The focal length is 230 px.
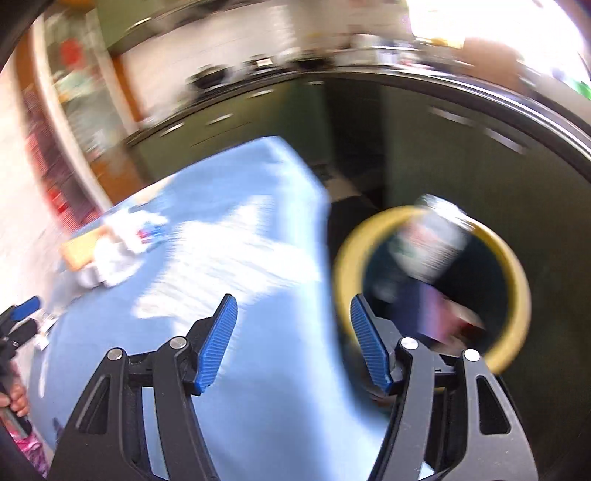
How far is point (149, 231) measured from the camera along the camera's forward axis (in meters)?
0.288

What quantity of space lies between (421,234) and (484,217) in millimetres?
415

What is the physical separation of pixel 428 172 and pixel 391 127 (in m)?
0.222

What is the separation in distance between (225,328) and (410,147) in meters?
0.782

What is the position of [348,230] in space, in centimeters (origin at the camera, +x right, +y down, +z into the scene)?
(28.9, -6.3, 116.3)

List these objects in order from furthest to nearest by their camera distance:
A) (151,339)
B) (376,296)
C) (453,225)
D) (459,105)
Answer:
(459,105) > (376,296) > (453,225) > (151,339)

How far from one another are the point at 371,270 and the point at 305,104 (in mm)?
1456

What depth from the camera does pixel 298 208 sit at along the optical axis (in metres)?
0.287

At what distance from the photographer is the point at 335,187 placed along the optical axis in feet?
4.832

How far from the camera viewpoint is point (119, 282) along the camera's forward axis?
0.815 ft

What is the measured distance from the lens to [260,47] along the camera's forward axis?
4.480ft

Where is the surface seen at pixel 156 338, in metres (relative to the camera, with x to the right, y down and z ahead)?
(-0.131, 0.092, 0.177)

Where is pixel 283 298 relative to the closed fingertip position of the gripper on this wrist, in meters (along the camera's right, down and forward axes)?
(-0.009, 0.009, 0.052)

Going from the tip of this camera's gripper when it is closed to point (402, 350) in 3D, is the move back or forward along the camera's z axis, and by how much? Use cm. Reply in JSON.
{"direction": "back", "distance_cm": 5.9}

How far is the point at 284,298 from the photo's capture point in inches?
7.17

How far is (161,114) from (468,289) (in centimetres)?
195.1

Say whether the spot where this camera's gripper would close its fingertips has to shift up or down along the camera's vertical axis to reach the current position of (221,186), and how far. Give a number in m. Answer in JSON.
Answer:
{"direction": "up", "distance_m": 0.127}

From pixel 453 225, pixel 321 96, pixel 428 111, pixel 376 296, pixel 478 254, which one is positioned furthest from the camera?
pixel 321 96

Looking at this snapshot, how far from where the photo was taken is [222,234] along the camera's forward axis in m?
0.261

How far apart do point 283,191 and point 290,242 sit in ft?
0.306

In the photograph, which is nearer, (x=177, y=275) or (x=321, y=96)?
(x=177, y=275)

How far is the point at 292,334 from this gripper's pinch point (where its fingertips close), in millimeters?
42

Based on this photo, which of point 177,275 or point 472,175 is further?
point 472,175

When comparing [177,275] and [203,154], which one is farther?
[203,154]

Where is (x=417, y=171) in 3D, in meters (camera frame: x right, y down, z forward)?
(0.426, -0.241, 0.668)

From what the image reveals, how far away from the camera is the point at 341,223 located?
1.222 metres

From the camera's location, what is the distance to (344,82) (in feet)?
2.695
